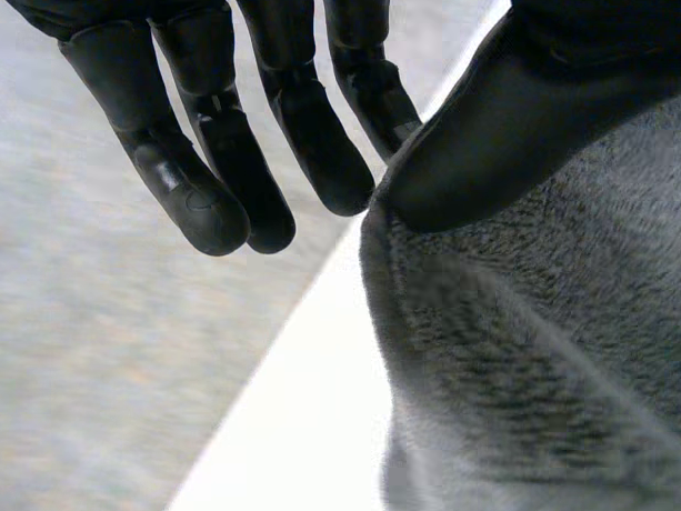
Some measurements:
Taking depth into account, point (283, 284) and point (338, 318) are 17.8 cm apart.
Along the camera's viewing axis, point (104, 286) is 59.7 cm out.
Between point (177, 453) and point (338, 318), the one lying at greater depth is point (177, 453).
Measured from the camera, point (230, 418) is 63.7 cm away.
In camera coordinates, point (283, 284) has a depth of 69.1 cm.
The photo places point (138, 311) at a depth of 61.3 cm.
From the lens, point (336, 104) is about 72.7 cm away.
